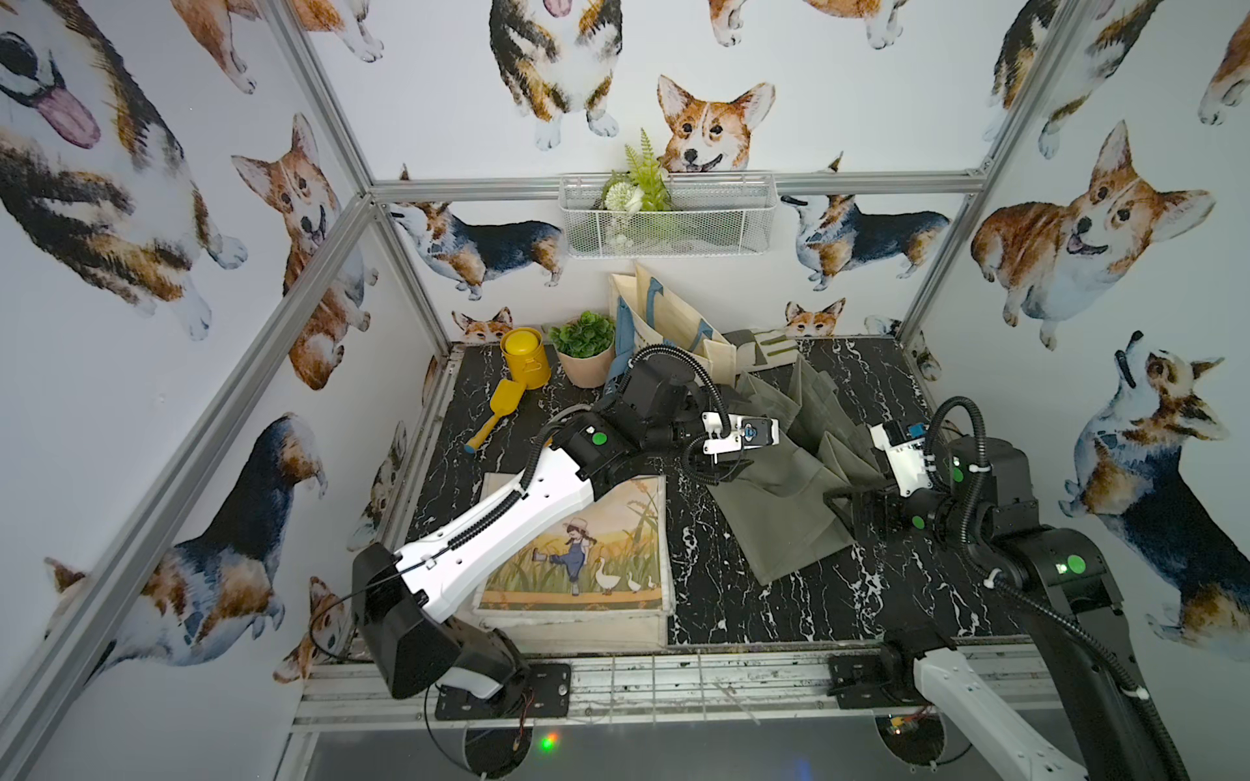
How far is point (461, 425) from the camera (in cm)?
108.2
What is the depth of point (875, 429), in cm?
61.6
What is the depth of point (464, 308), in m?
1.186
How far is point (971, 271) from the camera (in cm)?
102.5
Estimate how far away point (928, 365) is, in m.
1.207
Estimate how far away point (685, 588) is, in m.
0.858
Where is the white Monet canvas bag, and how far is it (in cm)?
(646, 627), 79.8 cm
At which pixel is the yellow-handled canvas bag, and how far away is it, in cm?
(613, 560), 85.0 cm
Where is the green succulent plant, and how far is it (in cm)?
(590, 334), 105.0 cm
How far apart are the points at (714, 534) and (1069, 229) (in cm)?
78.8
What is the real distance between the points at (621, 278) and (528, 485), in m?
0.662
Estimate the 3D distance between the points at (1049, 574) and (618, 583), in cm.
59.5
